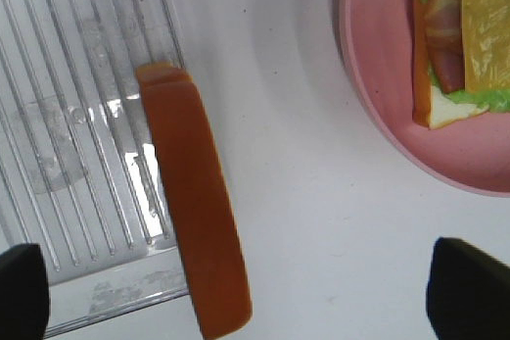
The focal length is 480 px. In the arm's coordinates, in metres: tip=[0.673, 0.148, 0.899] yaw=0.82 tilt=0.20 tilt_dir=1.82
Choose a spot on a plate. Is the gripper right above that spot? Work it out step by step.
Plate: pixel (488, 154)
Going straight down, the gripper lands at: (224, 228)
Offset right in the picture: about 0.176 m
Offset up in the picture: about -0.004 m
Picture right, in the arm's axes = (cos(yaw), sin(yaw)) = (cos(0.82), sin(0.82)) = (0.682, 0.731)
Picture up, in the arm's axes = (-sin(yaw), cos(yaw)) = (-0.731, 0.682)
Move = offset right * picture right + offset up * picture up = 0.176 * (0.682, 0.731) + (-0.004) * (-0.731, 0.682) = (0.123, 0.126) m
Target = tip + move = (0.673, 0.148) + (0.123, 0.126) = (0.796, 0.274) m
Length of the move = sqrt(0.123^2 + 0.126^2) = 0.176 m
Lined up (within 0.02 m)? 0.176 >= 0.02, so no
